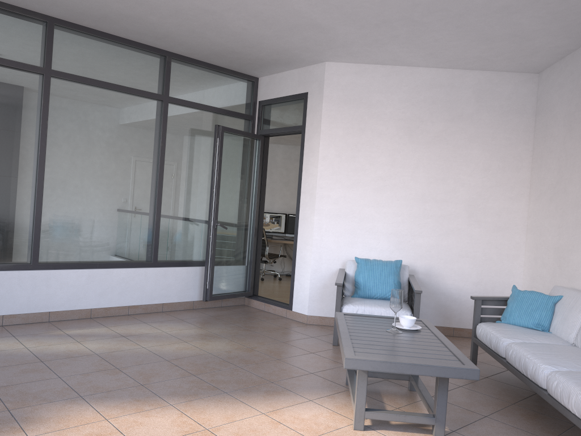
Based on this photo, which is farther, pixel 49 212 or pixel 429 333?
pixel 49 212

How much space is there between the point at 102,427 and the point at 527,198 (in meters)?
4.69

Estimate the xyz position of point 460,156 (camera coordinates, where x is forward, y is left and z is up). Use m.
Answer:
(5.47, -1.85, 0.66)

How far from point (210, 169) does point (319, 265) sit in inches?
69.6

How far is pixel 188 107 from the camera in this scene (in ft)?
19.0

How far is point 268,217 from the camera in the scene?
1030 centimetres

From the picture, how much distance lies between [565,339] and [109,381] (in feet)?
11.0

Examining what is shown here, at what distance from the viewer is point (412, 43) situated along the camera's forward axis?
477 cm

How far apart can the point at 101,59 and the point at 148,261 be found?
217cm

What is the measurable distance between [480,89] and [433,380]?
3.21 metres

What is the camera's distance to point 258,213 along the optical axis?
248 inches

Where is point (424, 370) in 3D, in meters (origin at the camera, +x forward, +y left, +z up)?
(2.65, -0.70, -0.81)

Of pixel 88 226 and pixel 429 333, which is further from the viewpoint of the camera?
pixel 88 226

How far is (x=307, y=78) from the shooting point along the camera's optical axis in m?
5.74

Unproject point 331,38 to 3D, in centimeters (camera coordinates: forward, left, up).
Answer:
(479, -39, 171)

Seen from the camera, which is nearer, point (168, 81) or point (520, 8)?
point (520, 8)

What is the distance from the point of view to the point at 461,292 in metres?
5.48

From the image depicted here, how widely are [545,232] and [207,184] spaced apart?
3.71 metres

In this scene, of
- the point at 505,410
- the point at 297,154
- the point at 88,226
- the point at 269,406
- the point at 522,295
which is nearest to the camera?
the point at 269,406

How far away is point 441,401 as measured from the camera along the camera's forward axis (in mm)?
2869

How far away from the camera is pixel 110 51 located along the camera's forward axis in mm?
5163

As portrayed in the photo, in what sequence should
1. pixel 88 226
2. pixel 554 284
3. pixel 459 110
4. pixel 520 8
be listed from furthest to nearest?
1. pixel 459 110
2. pixel 88 226
3. pixel 554 284
4. pixel 520 8

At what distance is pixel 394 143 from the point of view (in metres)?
5.50
